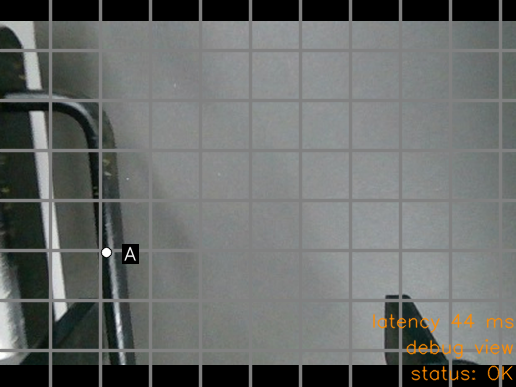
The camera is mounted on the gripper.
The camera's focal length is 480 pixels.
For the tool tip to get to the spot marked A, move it 5.2 centimetres left, 2.3 centimetres up and 1.3 centimetres forward.
